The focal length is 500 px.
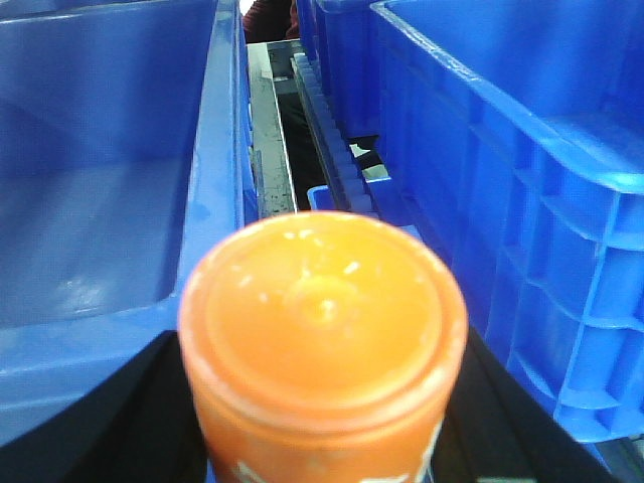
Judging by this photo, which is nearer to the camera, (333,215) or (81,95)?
(333,215)

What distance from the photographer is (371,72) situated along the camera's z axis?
59.1 cm

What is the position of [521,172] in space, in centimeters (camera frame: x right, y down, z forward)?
(10.7, -2.4, 25.2)

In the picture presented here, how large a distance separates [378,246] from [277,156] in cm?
45.7

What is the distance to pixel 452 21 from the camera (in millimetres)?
539

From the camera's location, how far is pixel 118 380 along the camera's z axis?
3.26 inches

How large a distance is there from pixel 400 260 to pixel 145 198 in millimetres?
457

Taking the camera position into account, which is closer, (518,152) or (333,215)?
(333,215)

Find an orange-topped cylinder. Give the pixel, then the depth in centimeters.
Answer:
(322,313), 8.0 centimeters

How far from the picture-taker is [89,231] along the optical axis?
468mm

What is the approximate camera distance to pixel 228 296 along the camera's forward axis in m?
0.083

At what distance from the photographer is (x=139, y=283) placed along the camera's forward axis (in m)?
0.407

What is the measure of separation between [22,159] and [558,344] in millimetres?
537

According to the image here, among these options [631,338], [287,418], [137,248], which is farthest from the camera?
[137,248]

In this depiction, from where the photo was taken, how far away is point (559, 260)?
23.9cm

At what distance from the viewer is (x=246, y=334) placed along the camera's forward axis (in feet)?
0.254

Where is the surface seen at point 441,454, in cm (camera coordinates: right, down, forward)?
(2.3, 4.1, 8.9)

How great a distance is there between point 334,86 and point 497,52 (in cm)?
19.2
